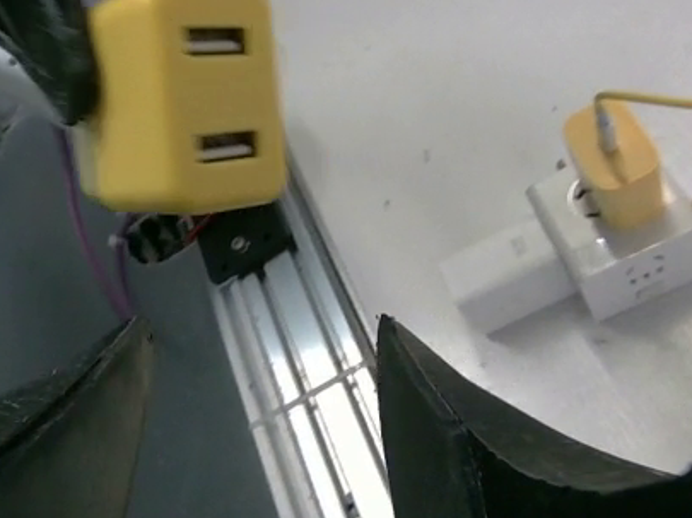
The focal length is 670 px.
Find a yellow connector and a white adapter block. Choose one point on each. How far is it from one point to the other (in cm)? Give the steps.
Yellow connector: at (181, 137), depth: about 11.5 cm
White adapter block: at (619, 269), depth: about 30.6 cm
Gap in the image plane: about 17.3 cm
Depth gap = 30.6 - 11.5 = 19.1 cm
Distance = sqrt(gap in the image plane^2 + depth gap^2) = sqrt(17.3^2 + 19.1^2) = 25.8 cm
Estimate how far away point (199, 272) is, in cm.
51.9
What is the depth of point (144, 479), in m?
0.471
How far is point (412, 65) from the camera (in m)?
0.485
